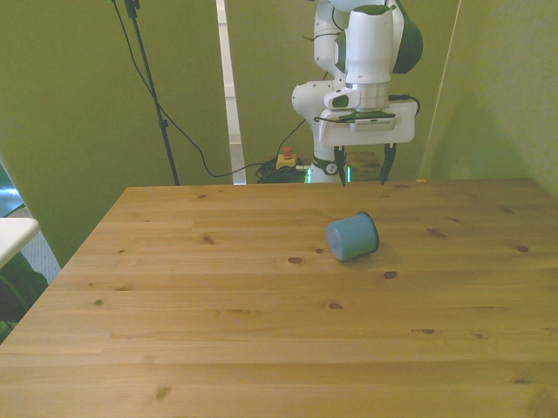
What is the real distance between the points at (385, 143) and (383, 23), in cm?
23.0
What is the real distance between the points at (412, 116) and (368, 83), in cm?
12.4
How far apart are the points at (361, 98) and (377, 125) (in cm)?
7.6
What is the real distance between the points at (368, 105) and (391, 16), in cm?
15.6
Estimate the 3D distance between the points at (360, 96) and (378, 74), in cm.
4.9
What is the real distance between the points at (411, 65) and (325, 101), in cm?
19.9
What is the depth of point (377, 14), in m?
0.599
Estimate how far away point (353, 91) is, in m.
0.661
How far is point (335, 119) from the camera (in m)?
0.699
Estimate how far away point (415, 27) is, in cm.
69.0
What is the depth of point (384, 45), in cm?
61.4
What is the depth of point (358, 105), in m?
0.664
